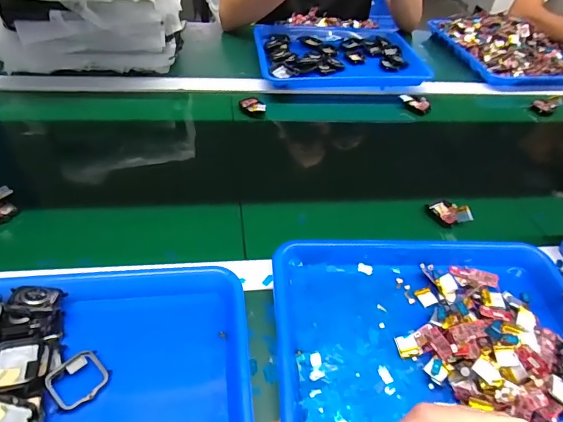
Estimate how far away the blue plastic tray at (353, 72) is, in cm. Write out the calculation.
Endpoints: (259, 66), (430, 66)
Physical size ≈ 36.3 cm
Apparent size = 430 − 259 = 171 px
Focal length ≈ 400 px
Depth = focal length × physical size / apparent size = 400 × 36.3 / 171 = 84.9 cm
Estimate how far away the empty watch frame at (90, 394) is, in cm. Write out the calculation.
Endpoints: (52, 398), (103, 364)
Physical size ≈ 5.4 cm
Apparent size = √((103 − 52)² + (398 − 364)²) = 61 px
Depth = focal length × physical size / apparent size = 400 × 5.4 / 61 = 35.4 cm
